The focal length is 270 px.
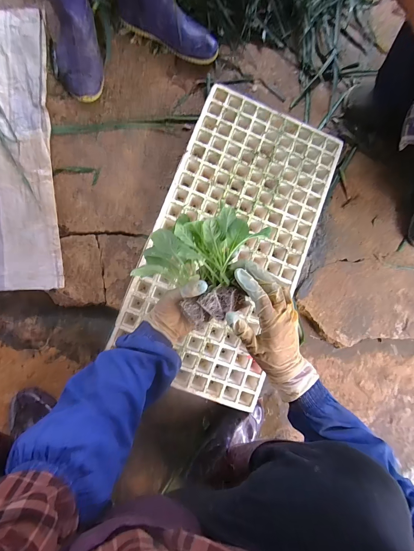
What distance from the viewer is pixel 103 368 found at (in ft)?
1.199

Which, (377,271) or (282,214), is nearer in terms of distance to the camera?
(282,214)

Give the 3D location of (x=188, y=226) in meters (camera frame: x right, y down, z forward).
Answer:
(-0.027, -0.071, 0.383)

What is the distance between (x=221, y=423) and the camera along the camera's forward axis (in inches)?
23.82

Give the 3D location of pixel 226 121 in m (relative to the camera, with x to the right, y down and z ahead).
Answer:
(0.045, -0.349, 0.607)

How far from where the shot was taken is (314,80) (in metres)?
0.697

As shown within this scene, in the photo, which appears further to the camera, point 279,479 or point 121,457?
point 121,457

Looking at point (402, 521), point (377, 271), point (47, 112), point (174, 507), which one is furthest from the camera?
point (377, 271)

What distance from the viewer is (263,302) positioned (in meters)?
0.349

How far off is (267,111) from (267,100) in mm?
78

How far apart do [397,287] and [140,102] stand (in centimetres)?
78.1

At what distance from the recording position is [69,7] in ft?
1.744

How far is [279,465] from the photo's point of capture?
0.287 meters

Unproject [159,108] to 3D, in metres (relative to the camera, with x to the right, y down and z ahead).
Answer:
(-0.114, -0.399, 0.638)

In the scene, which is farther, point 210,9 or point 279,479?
point 210,9

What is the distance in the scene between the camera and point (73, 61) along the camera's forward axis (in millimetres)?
573

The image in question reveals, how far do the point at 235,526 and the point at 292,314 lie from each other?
24.9 centimetres

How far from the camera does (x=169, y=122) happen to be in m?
0.637

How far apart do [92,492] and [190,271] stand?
27.9cm

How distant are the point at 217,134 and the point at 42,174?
0.391 meters

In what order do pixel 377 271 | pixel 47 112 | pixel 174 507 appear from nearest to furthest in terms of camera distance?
pixel 174 507
pixel 47 112
pixel 377 271

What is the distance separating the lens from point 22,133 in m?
0.574

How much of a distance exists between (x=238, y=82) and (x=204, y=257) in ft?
1.786
